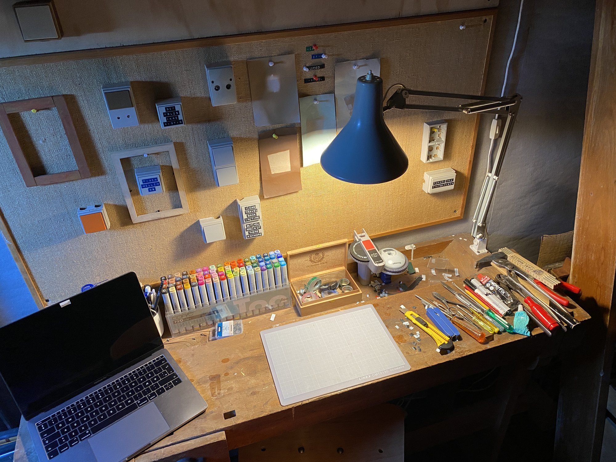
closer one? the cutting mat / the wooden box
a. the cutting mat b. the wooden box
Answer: a
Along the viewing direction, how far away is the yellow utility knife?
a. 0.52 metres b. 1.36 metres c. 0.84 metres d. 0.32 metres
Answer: b
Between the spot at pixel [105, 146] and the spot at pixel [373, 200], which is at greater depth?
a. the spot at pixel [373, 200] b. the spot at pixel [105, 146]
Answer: a
